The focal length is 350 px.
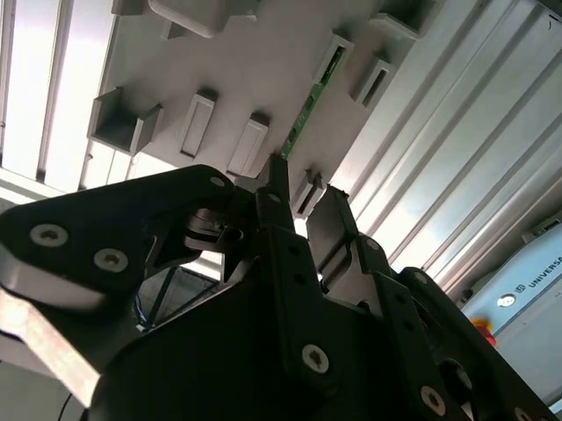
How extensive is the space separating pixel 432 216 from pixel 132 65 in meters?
0.305

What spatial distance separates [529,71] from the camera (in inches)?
10.81

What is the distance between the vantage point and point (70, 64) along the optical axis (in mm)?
282

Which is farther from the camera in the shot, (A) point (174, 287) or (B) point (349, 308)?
(A) point (174, 287)

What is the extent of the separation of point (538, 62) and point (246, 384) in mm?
330

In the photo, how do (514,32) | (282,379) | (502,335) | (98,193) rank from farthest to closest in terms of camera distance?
(502,335) > (514,32) > (98,193) > (282,379)

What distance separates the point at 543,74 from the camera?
0.275m

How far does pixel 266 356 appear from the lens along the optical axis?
6.9cm

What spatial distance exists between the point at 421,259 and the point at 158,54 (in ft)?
1.052

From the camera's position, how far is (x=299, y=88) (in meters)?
0.280

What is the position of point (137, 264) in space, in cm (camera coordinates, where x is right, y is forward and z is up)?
(-3.0, 7.3, -1.2)

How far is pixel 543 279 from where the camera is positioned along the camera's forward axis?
332mm

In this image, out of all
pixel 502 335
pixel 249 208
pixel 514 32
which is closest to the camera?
pixel 249 208

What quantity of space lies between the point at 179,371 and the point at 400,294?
64 mm

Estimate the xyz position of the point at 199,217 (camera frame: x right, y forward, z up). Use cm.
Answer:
(-2.5, 10.9, -0.3)

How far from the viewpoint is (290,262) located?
8.7 centimetres

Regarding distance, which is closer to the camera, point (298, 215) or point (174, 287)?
point (298, 215)

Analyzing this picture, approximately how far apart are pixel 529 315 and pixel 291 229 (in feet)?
1.237

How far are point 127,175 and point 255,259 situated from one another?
283mm

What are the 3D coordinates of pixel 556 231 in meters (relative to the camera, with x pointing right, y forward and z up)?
(0.251, 0.312, -0.021)

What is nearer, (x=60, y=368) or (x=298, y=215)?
(x=60, y=368)

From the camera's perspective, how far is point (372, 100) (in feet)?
0.867

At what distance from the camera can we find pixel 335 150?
0.307 meters
